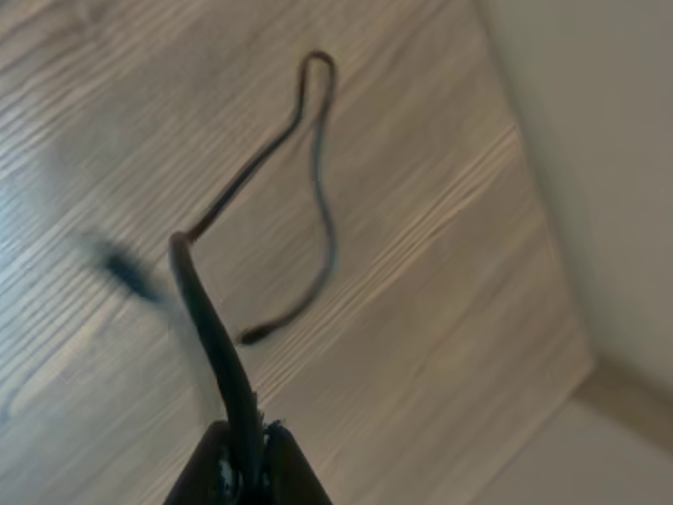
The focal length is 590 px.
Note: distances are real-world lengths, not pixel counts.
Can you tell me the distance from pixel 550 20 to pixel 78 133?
1.106ft

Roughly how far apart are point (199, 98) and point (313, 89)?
0.088 metres

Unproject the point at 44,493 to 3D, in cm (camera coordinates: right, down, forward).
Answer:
(-21.2, 17.6, 40.3)

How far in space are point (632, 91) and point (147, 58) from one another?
0.335 meters

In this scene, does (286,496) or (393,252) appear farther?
(393,252)

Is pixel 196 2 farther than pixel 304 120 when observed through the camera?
No

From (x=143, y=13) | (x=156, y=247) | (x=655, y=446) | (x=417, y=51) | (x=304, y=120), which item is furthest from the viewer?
(x=655, y=446)

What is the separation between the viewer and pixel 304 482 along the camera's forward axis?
7.3 cm

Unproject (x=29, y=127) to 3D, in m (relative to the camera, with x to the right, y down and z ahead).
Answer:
(-0.176, -0.072, 0.317)

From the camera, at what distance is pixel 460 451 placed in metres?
0.701

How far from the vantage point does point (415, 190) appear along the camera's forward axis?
514mm

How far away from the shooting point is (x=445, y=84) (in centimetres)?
49.2

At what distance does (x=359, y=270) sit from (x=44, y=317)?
0.840 feet

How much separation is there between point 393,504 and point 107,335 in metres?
0.411

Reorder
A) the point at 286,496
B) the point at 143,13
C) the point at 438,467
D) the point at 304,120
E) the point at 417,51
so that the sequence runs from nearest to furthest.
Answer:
the point at 286,496 < the point at 143,13 < the point at 304,120 < the point at 417,51 < the point at 438,467

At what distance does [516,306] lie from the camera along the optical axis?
2.169ft

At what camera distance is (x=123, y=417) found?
1.382 ft

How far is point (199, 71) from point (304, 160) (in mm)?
106

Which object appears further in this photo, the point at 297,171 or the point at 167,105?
the point at 297,171

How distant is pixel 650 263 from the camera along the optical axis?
22.97 inches

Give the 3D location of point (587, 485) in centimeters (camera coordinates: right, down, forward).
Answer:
(28.9, 27.3, 73.0)

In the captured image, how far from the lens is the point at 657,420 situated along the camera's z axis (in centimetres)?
75.1

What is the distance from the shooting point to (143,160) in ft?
1.195
